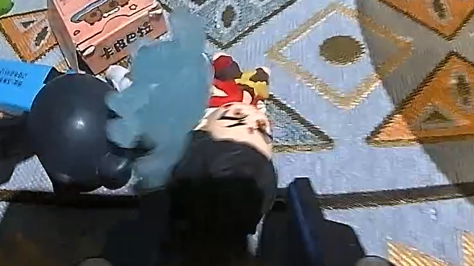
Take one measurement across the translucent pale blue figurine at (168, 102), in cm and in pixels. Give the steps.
Actual size ≈ 2.3 cm
Opposite edges: (131, 81), (199, 120)
Apparent size = √((199 - 131)² + (120 - 81)²) = 78 px
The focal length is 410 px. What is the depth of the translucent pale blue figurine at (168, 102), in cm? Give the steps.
Depth = focal length × actual size / apparent size = 410 × 2.3 / 78 = 12.1 cm
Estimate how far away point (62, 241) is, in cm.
13.2
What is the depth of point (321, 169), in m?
0.14
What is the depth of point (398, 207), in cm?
12.2
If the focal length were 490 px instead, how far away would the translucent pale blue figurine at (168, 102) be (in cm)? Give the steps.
Depth = focal length × actual size / apparent size = 490 × 2.3 / 78 = 14.4 cm
